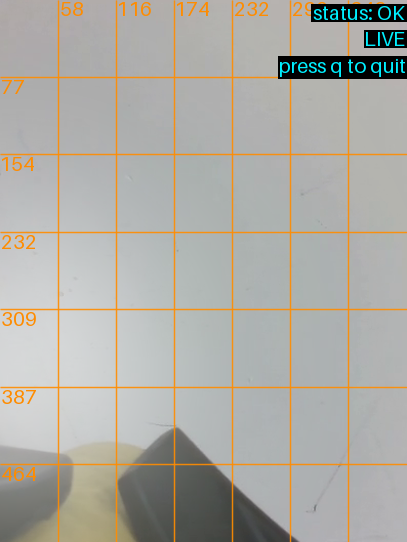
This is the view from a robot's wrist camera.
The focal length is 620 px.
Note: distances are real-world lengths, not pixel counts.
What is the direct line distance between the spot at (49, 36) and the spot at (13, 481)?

around 43.5 centimetres

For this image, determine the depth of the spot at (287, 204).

around 46.4 centimetres

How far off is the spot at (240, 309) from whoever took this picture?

around 51.1 centimetres

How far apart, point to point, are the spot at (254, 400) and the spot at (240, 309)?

around 8.7 centimetres

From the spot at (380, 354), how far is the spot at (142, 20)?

around 30.3 centimetres

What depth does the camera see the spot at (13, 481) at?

around 9.7 centimetres

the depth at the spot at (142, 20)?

around 44.4 centimetres

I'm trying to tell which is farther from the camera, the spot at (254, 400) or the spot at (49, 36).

the spot at (254, 400)

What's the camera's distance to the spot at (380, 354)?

around 48.4 centimetres

